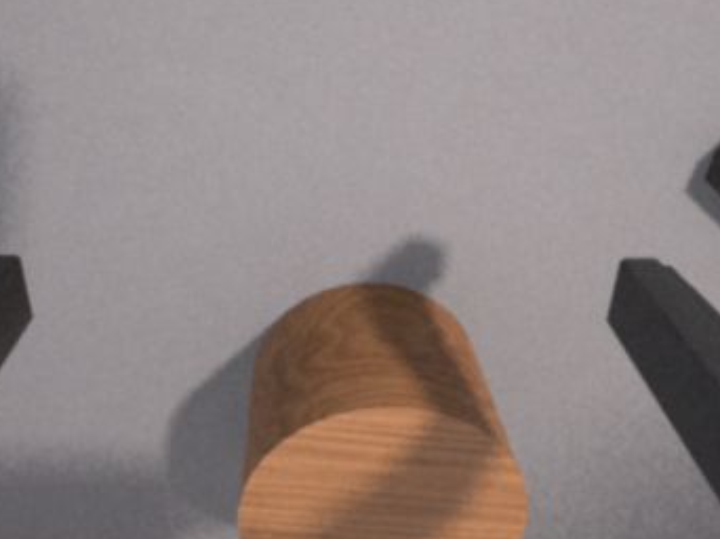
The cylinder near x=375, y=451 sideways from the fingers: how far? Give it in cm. 1.1 cm right
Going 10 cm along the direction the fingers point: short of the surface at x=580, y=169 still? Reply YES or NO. NO
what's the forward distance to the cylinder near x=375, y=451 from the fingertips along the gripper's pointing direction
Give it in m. Approx. 0.006 m
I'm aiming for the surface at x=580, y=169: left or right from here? Right
